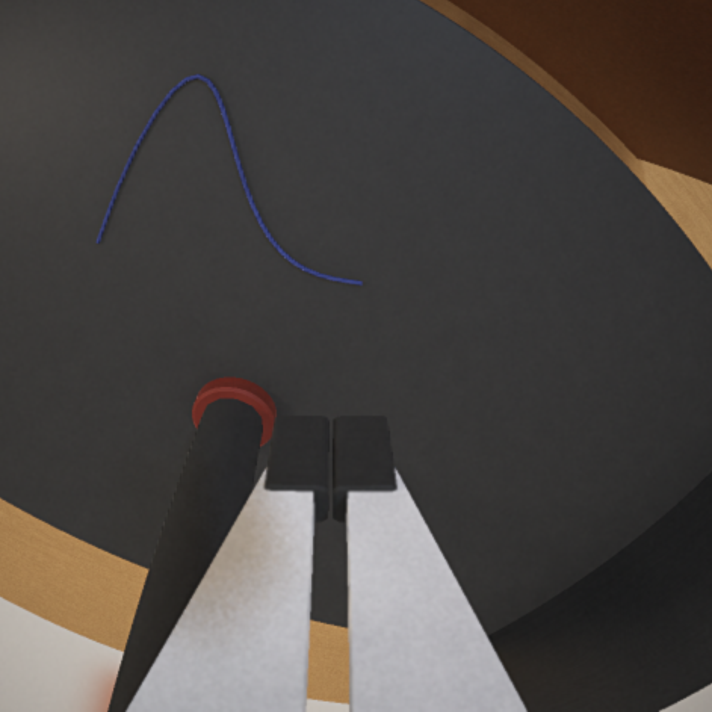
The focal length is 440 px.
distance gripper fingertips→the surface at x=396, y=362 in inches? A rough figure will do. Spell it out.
fourteen inches
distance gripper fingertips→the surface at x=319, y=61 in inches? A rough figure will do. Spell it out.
twelve inches
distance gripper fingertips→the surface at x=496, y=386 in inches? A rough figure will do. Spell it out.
sixteen inches
